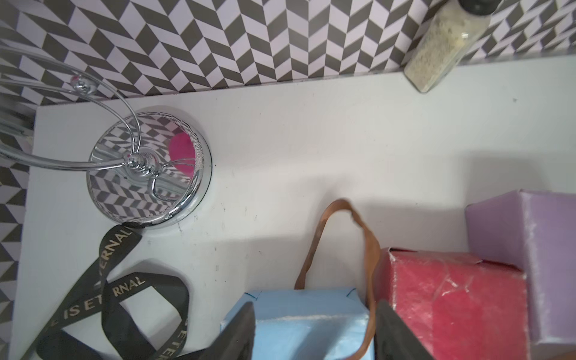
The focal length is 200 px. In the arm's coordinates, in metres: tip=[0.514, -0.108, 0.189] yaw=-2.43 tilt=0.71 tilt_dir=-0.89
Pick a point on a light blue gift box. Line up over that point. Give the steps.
Light blue gift box: at (310, 324)
Where the gripper would land: (294, 261)
Error right in the picture ≈ 0.013 m
Error up in the picture ≈ -0.040 m
Picture right, in the arm's axes = (cos(yaw), sin(yaw)) = (cos(-2.43), sin(-2.43)) = (-0.757, -0.653)
Picture up, in the arm's axes = (-sin(yaw), cos(yaw)) = (0.653, -0.757)
Move = error right · picture right + error up · picture up = 0.013 · (-0.757, -0.653) + (-0.040) · (0.653, -0.757) = (-0.036, 0.022) m
New position = tip + move = (0.514, -0.108) + (-0.036, 0.022) = (0.478, -0.086) m
Distance to move = √((-0.036)² + 0.022²) = 0.042 m
Lined up already (within 0.02 m)? 0.042 ≥ 0.02, so no
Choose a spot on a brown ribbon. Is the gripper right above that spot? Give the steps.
Brown ribbon: at (340, 204)
Where the gripper would land: (294, 261)
Error right in the picture ≈ 0.063 m
Error up in the picture ≈ 0.071 m
Picture right, in the arm's axes = (cos(yaw), sin(yaw)) = (cos(-2.43), sin(-2.43)) = (-0.757, -0.653)
Picture up, in the arm's axes = (-sin(yaw), cos(yaw)) = (0.653, -0.757)
Move = error right · picture right + error up · picture up = 0.063 · (-0.757, -0.653) + 0.071 · (0.653, -0.757) = (-0.001, -0.095) m
New position = tip + move = (0.514, -0.108) + (-0.001, -0.095) = (0.513, -0.203) m
Distance to move = √((-0.001)² + (-0.095)²) = 0.095 m
Lined up (within 0.02 m)? 0.095 ≥ 0.02, so no
